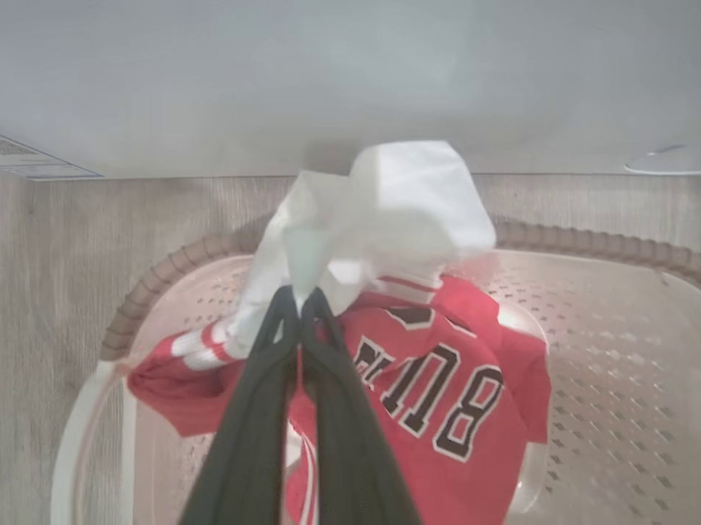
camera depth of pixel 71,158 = 9.6 inches
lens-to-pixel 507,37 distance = 5.6 inches
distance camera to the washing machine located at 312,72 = 6.2 inches
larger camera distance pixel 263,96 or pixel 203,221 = Pixel 203,221
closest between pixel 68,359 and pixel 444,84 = Pixel 444,84
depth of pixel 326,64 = 6.0 inches
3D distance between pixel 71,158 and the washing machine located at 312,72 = 8.2 inches
